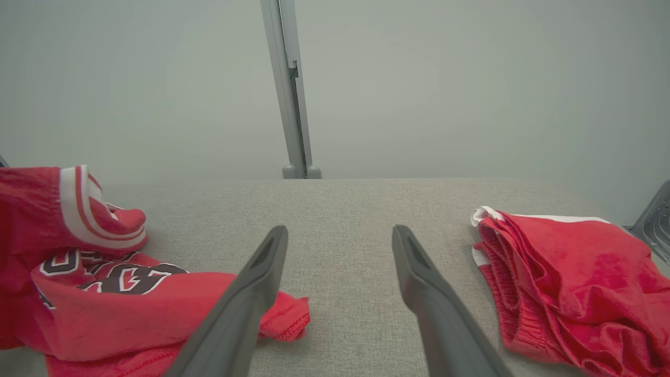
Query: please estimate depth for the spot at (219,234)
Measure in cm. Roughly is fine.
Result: About 30 centimetres
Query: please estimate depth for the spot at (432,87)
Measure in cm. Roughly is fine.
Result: About 59 centimetres
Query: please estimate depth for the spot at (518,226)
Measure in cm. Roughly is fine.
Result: About 20 centimetres
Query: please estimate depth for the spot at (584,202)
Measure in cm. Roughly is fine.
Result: About 35 centimetres
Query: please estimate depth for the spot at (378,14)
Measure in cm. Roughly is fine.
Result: About 52 centimetres
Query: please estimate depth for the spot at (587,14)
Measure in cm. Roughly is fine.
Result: About 47 centimetres
